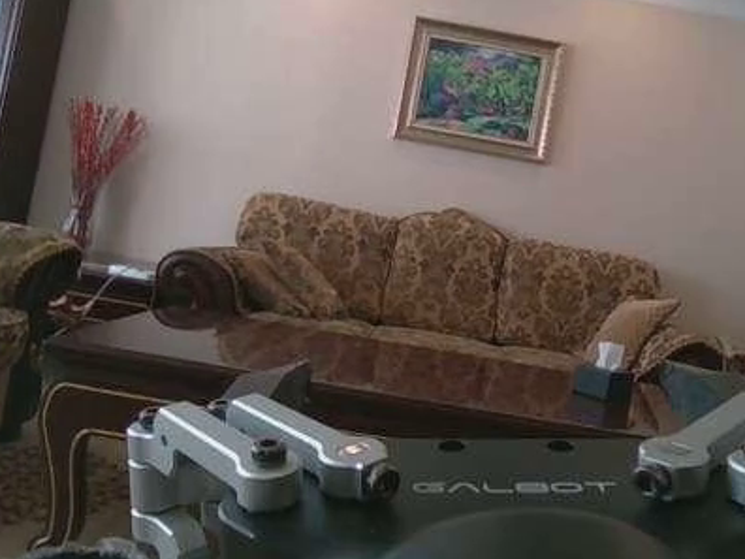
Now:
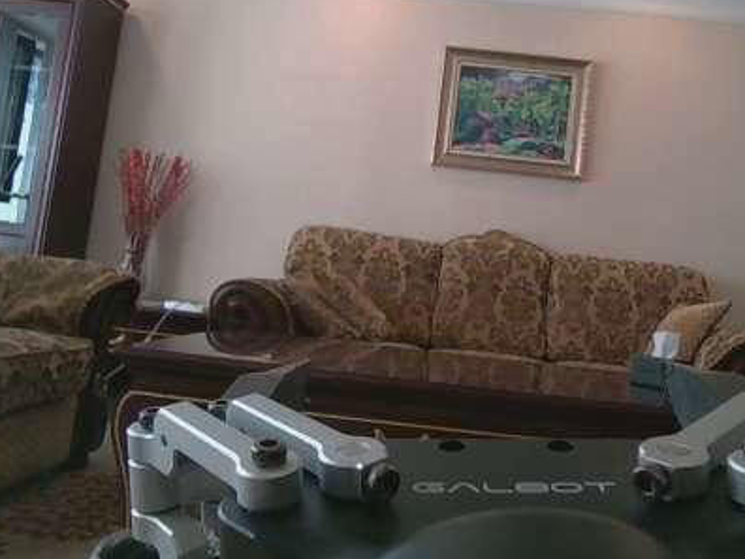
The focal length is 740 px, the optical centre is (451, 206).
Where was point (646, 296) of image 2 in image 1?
[598, 286]
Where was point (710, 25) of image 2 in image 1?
[685, 16]
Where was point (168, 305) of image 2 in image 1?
[112, 270]
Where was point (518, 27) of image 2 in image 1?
[491, 2]
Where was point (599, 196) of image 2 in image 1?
[560, 182]
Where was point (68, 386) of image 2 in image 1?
[0, 361]
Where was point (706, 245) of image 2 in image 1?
[661, 238]
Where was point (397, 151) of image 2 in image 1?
[360, 121]
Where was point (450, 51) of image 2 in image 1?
[420, 22]
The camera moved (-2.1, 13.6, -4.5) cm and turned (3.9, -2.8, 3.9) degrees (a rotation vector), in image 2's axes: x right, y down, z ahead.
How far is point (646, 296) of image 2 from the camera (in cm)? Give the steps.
Match in image 1: (598, 286)
Lens distortion: small
Without the rotation = (598, 286) rotated by (-3.9, 2.8, -3.9) degrees = (645, 327)
Disparity in y = 327 - 296 = 31 px
Pixels from centre = 327 - 206 = 121 px
Depth = (focal length * move down - pixels from centre * move ahead) / disparity = (740 * 13.6 - 121 * (-4.5)) / 31 = (10064 - (-544.5)) / 31 = 10608.5 / 31 = 342.2 cm
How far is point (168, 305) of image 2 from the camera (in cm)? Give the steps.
Match in image 1: (112, 270)
Lens distortion: small
Without the rotation = (112, 270) rotated by (-3.9, 2.8, -3.9) degrees = (159, 341)
Disparity in y = 341 - 305 = 36 px
Pixels from centre = 341 - 206 = 135 px
Depth = (focal length * move down - pixels from centre * move ahead) / disparity = (740 * 13.6 - 135 * (-4.5)) / 36 = (10064 - (-607.5)) / 36 = 10671.5 / 36 = 296.4 cm
